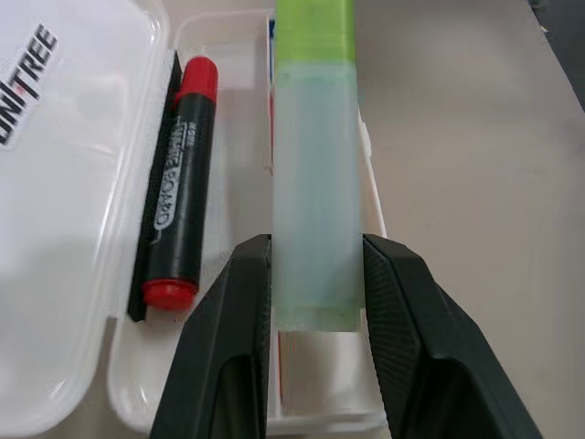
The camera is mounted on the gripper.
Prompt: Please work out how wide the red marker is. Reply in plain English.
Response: The red marker measures 16 millimetres across.

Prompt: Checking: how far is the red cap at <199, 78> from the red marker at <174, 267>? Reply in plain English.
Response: Straight-line distance, the red cap at <199, 78> to the red marker at <174, 267>: 92 millimetres.

